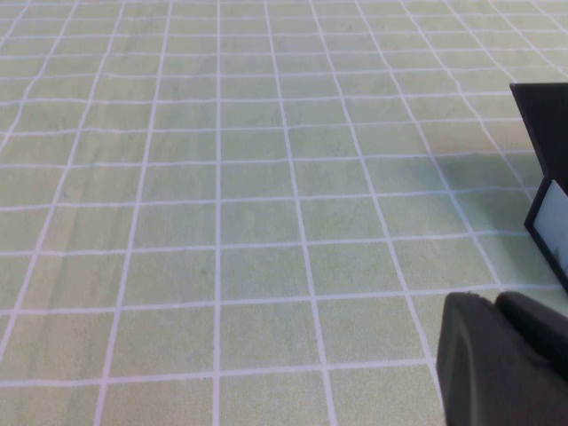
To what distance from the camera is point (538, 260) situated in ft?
0.968

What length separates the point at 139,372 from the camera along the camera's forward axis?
0.240 meters

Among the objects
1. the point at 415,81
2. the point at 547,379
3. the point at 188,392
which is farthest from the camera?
the point at 415,81

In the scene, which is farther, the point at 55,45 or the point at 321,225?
the point at 55,45

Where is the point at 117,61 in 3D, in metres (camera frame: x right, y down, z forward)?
(-0.137, -0.133, 0.454)

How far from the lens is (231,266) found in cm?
28.7

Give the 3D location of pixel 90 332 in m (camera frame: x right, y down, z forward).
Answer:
(-0.090, 0.053, 0.255)

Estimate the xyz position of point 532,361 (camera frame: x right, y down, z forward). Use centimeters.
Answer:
(3.9, 2.2, 8.4)

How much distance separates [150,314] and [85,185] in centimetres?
11.5

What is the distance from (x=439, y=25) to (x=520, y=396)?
51.9cm

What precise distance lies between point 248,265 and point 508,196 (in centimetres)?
17.0

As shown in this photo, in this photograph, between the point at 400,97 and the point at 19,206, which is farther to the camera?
the point at 400,97

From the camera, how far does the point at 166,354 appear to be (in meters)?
0.247

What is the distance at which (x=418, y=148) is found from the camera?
1.221ft

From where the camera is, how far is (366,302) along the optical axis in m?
0.271

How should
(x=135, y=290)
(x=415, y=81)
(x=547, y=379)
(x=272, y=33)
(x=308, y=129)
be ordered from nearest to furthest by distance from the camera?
(x=547, y=379) → (x=135, y=290) → (x=308, y=129) → (x=415, y=81) → (x=272, y=33)

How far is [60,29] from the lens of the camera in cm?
49.5

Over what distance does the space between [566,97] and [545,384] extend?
27.1 cm

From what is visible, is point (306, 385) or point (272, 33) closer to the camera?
point (306, 385)

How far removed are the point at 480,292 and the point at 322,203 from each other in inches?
4.06

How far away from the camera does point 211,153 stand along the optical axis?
0.363 metres

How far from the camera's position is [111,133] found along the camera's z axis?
37.7 cm

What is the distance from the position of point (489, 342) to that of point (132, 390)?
0.597 ft
